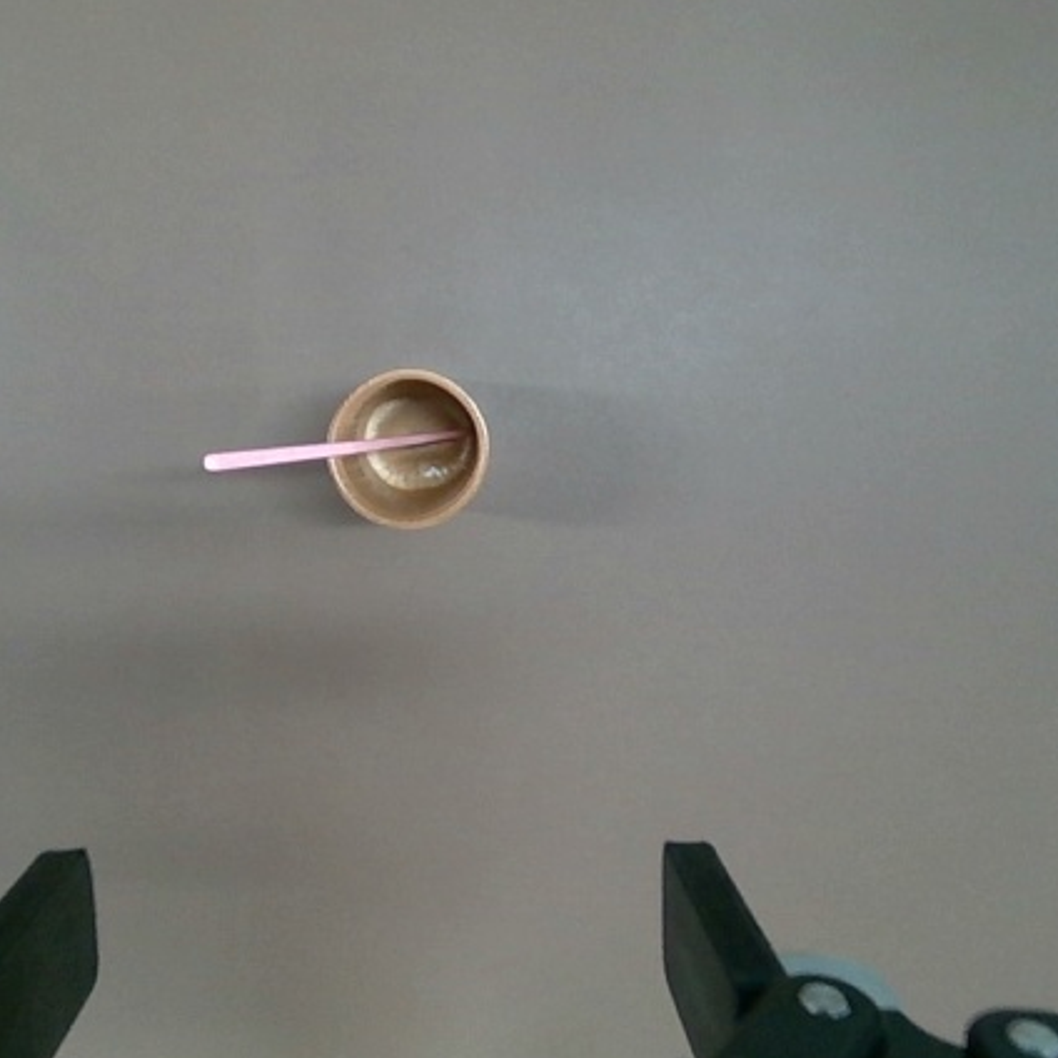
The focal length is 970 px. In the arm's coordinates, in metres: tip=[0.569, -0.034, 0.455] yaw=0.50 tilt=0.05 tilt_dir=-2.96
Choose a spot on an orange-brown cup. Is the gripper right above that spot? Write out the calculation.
Orange-brown cup: pixel (410, 447)
Going straight down, the gripper lands at: (452, 531)
Offset right in the picture ≈ -0.025 m
Offset up in the picture ≈ 0.054 m
Picture right, in the arm's axes = (cos(yaw), sin(yaw)) = (cos(0.50), sin(0.50)) = (0.878, 0.479)
Picture up, in the arm's axes = (-sin(yaw), cos(yaw)) = (-0.479, 0.878)
Move = offset right * picture right + offset up * picture up = -0.025 * (0.878, 0.479) + 0.054 * (-0.479, 0.878) = (-0.048, 0.035) m
Goal = tip + move = (0.569, -0.034) + (-0.048, 0.035) = (0.521, 0.001) m
Length of the move = sqrt((-0.048)^2 + 0.035^2) = 0.059 m
Lined up (within 0.02 m)? 0.059 >= 0.02, so no
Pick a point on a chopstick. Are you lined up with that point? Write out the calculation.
Chopstick: pixel (293, 452)
Going straight down, the gripper lands at: (452, 531)
Offset right in the picture ≈ -0.091 m
Offset up in the picture ≈ 0.053 m
Picture right, in the arm's axes = (cos(yaw), sin(yaw)) = (cos(0.50), sin(0.50)) = (0.878, 0.479)
Picture up, in the arm's axes = (-sin(yaw), cos(yaw)) = (-0.479, 0.878)
Move = offset right * picture right + offset up * picture up = -0.091 * (0.878, 0.479) + 0.053 * (-0.479, 0.878) = (-0.105, 0.003) m
Goal = tip + move = (0.569, -0.034) + (-0.105, 0.003) = (0.464, -0.031) m
Length of the move = sqrt((-0.105)^2 + 0.003^2) = 0.105 m
Lined up (within 0.02 m)? 0.105 >= 0.02, so no
